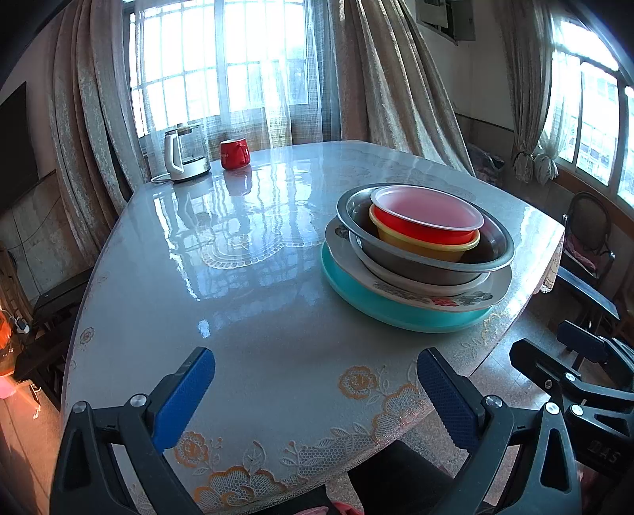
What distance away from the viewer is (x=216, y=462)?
0.112 metres

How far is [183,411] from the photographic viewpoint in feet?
0.237

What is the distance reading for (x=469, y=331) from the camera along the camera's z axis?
0.598ft

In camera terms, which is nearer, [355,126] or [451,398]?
[451,398]

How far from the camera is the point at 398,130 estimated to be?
39.31 inches

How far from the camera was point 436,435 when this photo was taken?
69.6 cm

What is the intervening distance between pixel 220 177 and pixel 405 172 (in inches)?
18.99

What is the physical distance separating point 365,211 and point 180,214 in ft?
1.157

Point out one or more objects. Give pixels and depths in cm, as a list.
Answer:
- table (254,301): 22.3 cm

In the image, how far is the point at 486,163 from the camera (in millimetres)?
1569

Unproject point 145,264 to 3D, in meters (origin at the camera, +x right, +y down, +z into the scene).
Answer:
(-0.241, -0.018, 0.282)

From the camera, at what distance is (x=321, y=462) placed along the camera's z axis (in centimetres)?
11.5

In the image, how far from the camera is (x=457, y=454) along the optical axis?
615 mm

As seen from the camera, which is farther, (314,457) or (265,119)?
(265,119)

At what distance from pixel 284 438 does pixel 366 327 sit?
0.109 m

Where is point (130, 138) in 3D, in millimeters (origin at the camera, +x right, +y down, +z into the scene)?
(-793, -594, 681)

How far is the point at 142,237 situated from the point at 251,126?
92.0 cm

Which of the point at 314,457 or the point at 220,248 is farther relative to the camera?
the point at 220,248
